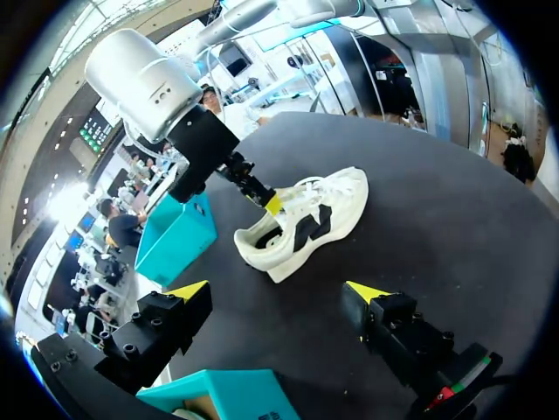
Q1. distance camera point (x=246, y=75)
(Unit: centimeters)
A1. 456.6 cm

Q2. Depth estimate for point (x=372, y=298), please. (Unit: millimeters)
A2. 73 mm

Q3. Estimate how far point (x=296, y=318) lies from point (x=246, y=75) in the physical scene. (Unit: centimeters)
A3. 631.7 cm

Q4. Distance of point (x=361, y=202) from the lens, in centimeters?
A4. 32.2 cm

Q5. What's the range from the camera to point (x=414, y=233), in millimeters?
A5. 255 mm

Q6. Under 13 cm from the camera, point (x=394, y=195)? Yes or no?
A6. no

